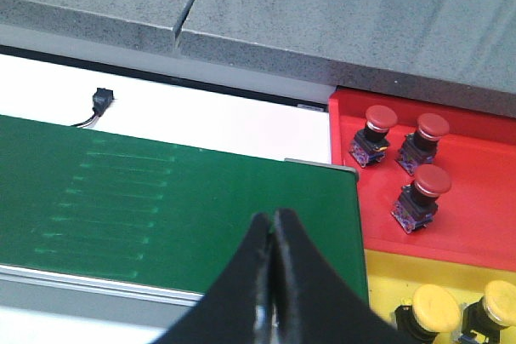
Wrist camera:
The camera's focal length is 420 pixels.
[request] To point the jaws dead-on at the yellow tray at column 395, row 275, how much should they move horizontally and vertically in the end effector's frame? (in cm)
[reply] 12.2 cm to the right and 21.5 cm down
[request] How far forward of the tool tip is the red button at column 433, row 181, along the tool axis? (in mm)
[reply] 285 mm
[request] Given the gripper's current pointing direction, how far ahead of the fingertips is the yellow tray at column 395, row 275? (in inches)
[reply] 9.8 in
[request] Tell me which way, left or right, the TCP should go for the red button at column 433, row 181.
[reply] right
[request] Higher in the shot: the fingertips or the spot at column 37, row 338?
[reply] the fingertips
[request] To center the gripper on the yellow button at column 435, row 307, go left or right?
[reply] right
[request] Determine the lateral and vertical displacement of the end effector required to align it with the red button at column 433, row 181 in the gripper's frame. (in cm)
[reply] 16.2 cm to the right and 12.8 cm down
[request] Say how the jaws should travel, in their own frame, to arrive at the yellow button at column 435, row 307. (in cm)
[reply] 12.6 cm to the right, 17.5 cm down and 16.4 cm forward
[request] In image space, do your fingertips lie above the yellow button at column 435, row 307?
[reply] yes
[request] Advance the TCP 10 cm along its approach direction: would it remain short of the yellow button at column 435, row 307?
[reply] yes
